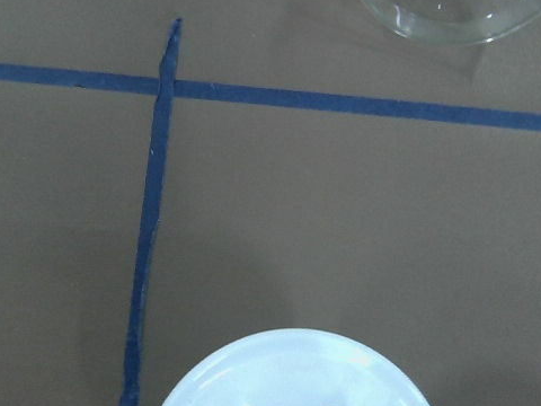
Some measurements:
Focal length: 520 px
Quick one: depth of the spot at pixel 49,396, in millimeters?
265 mm
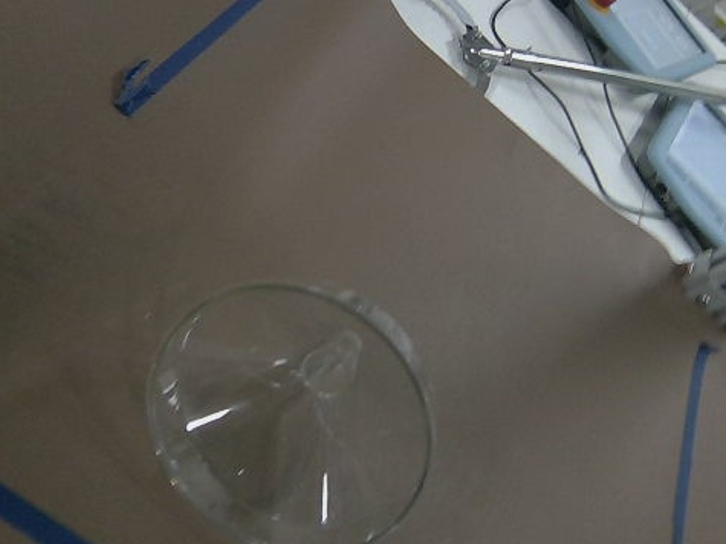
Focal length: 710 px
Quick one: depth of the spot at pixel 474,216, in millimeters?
461 mm
